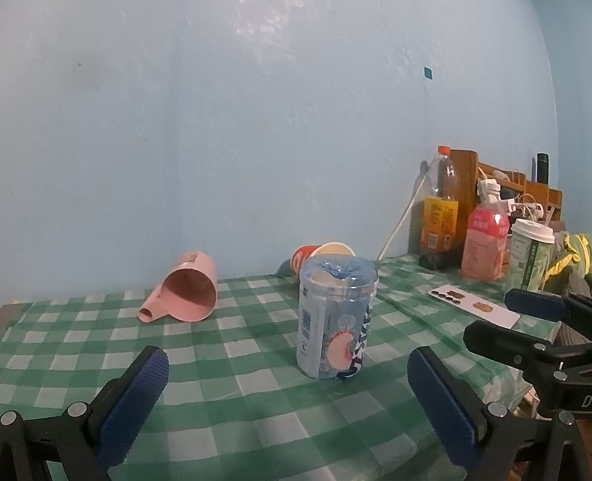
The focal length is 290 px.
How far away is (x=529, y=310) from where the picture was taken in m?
0.169

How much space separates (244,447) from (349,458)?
77mm

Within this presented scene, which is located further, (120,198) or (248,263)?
(248,263)

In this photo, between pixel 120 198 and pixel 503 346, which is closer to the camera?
pixel 503 346

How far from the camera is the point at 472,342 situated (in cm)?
13.1

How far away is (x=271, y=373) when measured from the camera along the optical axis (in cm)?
25.8

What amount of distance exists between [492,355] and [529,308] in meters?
0.097

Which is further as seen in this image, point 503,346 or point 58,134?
point 58,134

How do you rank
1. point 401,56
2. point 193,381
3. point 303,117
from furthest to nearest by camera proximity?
point 401,56 > point 303,117 > point 193,381

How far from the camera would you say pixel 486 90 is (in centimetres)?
72.2

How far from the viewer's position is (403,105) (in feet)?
1.912

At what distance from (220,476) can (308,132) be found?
51.3 centimetres

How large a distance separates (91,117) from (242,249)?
0.351 meters

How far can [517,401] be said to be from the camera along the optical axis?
0.233 m

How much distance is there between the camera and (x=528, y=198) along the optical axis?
749 millimetres

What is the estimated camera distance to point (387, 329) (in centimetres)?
34.1

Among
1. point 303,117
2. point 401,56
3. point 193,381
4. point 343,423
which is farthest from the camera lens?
point 401,56

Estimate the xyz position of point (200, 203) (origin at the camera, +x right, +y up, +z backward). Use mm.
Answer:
(-155, 62, -454)

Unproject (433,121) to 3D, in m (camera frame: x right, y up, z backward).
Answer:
(0.348, 0.307, -0.633)

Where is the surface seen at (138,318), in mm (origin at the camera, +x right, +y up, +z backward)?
(-212, -102, -338)

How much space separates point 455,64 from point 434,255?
584mm

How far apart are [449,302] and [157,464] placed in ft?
1.427

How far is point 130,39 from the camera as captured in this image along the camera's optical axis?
1.089ft
